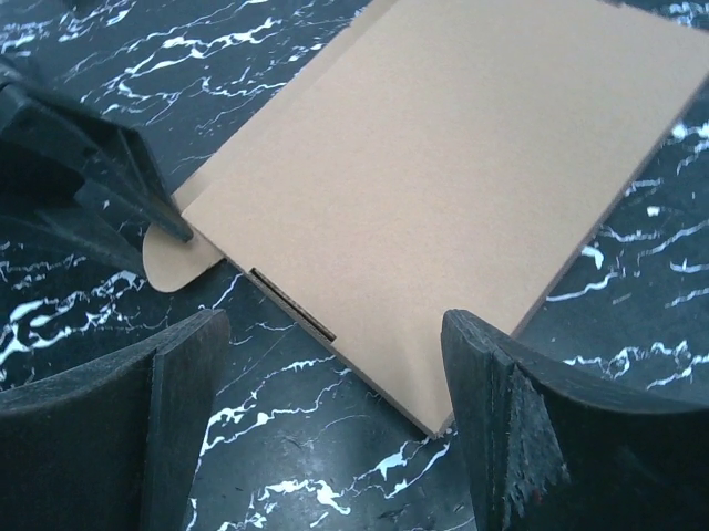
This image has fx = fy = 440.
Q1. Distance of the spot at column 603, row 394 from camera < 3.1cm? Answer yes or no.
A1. No.

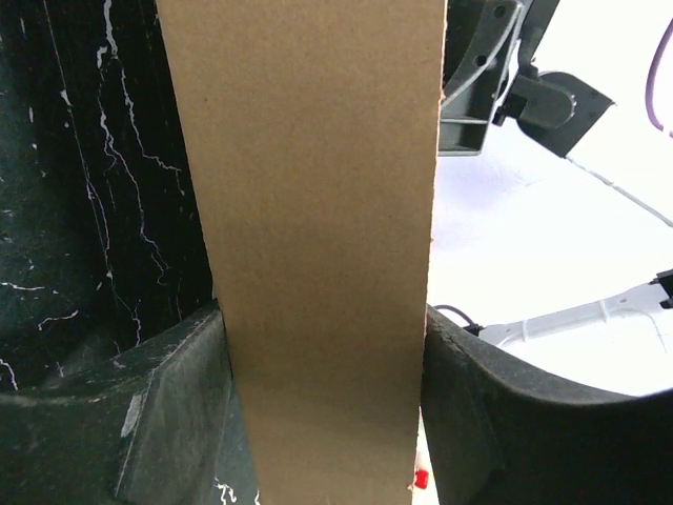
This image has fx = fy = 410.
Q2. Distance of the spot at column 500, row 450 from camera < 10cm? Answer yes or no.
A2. Yes.

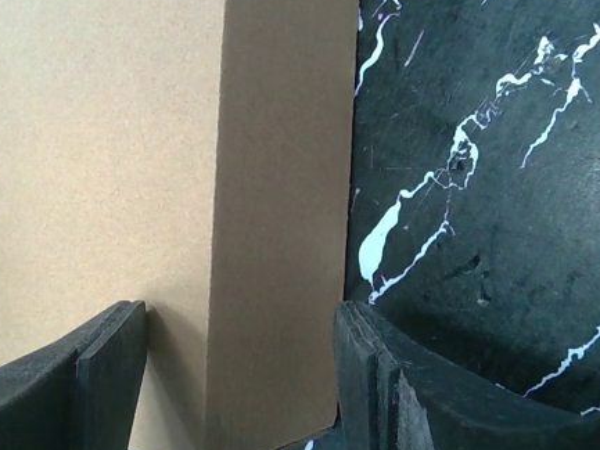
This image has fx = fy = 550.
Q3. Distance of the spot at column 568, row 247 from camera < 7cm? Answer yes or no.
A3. No.

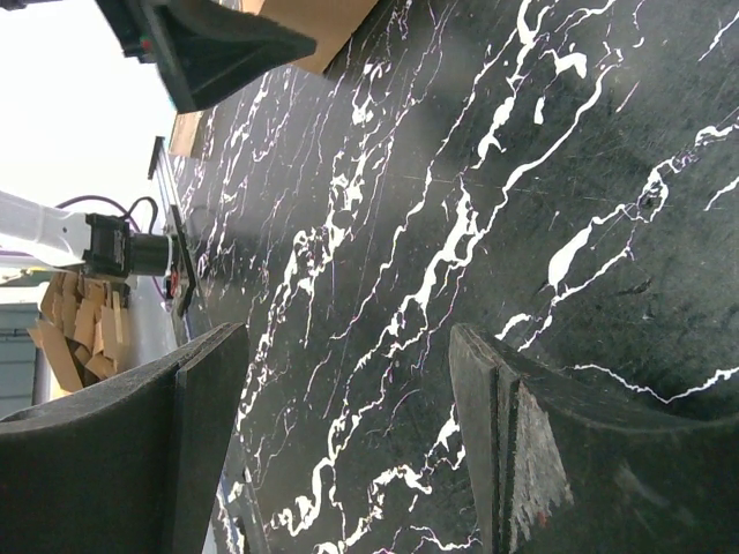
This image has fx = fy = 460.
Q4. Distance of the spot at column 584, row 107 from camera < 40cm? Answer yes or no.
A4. Yes.

